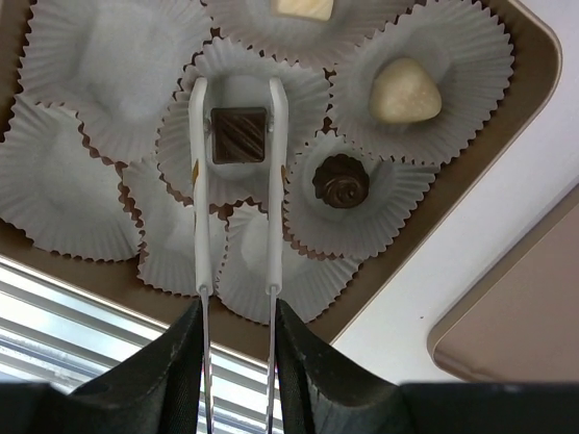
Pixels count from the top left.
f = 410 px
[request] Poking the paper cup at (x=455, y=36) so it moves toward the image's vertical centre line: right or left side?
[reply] Right
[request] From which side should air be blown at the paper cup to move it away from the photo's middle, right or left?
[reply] Left
